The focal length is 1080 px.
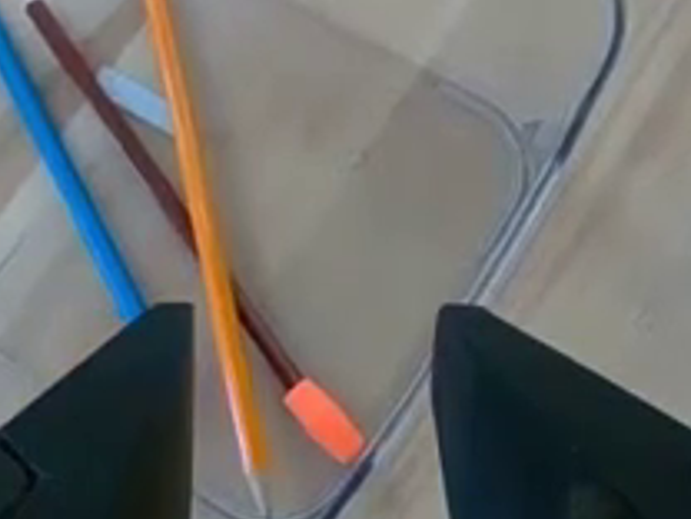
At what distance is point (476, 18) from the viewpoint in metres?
0.342

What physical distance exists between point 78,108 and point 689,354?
0.203 meters

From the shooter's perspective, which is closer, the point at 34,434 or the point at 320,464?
the point at 34,434

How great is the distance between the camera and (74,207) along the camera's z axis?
0.336 meters

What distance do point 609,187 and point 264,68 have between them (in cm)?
11.3

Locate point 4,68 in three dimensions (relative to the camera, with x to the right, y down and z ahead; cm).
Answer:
(-11.5, -6.4, 35.0)

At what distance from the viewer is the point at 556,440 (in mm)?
80

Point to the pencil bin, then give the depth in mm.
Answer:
(559,1), 340 mm

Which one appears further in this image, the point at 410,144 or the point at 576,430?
the point at 410,144

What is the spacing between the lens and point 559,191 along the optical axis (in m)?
0.327

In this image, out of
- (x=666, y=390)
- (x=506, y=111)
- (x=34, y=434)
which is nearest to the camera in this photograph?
(x=34, y=434)

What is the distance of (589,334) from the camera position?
1.037 ft

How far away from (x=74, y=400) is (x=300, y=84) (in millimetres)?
272

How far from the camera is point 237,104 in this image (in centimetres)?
34.5

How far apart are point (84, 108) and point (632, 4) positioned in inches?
7.00

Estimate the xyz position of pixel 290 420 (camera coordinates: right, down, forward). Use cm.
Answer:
(-1.7, 4.7, 32.0)

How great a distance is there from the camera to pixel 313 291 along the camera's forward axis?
328mm

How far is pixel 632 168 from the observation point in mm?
325
